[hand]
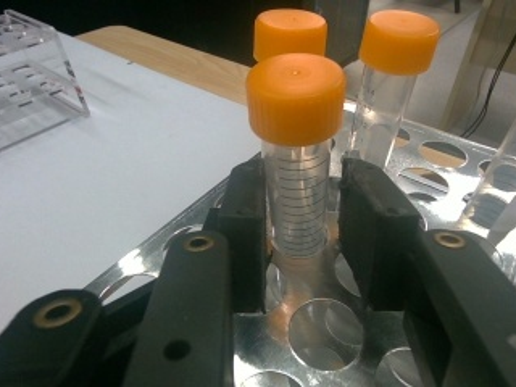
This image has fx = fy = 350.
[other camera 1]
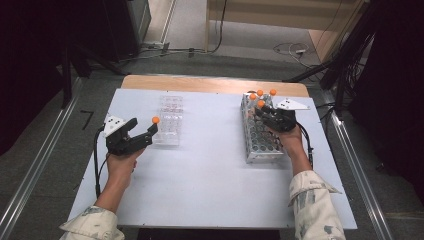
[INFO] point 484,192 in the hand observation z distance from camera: 10.7 cm.
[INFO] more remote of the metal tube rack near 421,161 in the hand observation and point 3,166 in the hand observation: Point 3,166 in the hand observation.
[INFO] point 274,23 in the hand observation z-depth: 8.9 cm.
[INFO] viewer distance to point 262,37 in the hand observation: 9.1 cm.
